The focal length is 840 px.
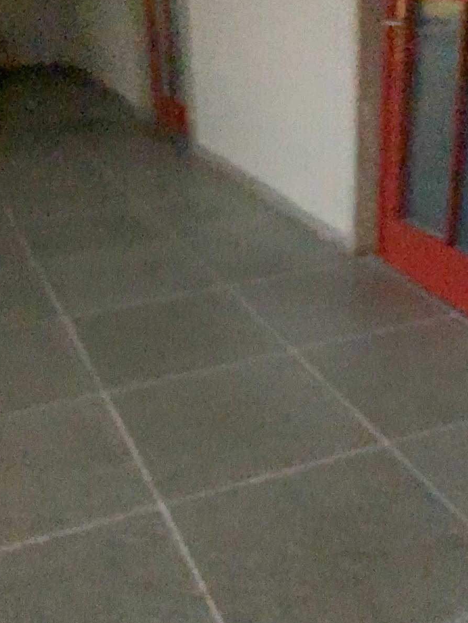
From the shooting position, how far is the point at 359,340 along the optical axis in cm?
307

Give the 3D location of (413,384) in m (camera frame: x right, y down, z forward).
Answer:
(0.59, 0.24, 2.74)

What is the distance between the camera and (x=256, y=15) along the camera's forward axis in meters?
4.50

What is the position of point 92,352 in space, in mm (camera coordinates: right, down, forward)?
(-511, 150, 3078)

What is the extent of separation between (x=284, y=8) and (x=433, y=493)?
277 cm

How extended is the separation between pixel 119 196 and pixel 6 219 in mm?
652

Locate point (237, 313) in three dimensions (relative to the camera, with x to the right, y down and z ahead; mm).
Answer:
(14, 9, 3352)

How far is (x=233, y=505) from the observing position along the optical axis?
2.20 meters

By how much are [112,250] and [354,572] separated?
2.47m

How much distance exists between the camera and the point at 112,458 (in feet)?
8.00

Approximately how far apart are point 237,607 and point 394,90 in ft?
7.74

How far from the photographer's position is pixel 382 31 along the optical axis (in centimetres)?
345

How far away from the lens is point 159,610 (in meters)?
1.86

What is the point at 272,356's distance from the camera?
2.99 m

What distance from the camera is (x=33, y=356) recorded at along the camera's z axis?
3.07 meters

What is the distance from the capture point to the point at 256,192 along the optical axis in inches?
190

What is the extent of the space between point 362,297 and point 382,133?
0.71 meters
